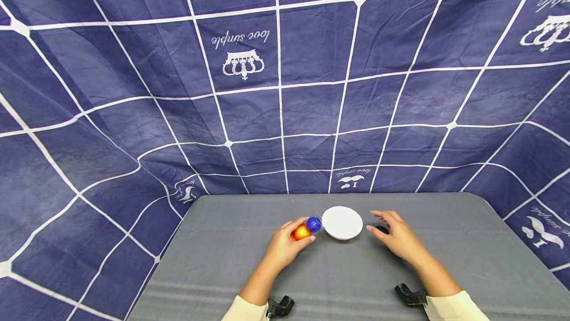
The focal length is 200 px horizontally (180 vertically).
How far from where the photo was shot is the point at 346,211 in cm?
59.5

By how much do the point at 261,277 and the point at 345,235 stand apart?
25.5 cm

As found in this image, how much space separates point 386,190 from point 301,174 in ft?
1.081

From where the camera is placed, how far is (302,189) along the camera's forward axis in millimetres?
755

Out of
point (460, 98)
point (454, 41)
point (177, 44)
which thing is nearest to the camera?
point (177, 44)

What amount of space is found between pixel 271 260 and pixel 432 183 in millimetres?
584

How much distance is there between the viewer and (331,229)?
0.574m

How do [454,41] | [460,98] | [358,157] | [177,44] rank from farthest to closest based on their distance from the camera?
[358,157]
[460,98]
[454,41]
[177,44]

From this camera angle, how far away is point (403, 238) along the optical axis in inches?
17.77

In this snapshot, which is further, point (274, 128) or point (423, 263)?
point (274, 128)

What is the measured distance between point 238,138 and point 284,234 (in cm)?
30.2

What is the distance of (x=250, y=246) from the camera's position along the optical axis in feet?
1.950

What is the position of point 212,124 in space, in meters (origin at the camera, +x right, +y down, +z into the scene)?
(-0.193, -0.101, 0.517)

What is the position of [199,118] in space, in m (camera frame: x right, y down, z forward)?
(-0.219, -0.114, 0.501)

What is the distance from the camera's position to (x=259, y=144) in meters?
0.589

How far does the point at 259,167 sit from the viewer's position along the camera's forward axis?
66.1cm

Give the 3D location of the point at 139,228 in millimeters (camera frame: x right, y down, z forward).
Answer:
(-384, 192, 525)

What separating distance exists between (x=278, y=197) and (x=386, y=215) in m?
0.378

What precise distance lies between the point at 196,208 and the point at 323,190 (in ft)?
1.536

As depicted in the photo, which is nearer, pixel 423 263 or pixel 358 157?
pixel 423 263

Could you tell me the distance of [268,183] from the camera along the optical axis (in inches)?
28.65

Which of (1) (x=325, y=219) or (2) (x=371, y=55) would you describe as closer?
(2) (x=371, y=55)

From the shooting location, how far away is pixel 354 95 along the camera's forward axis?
49.1cm
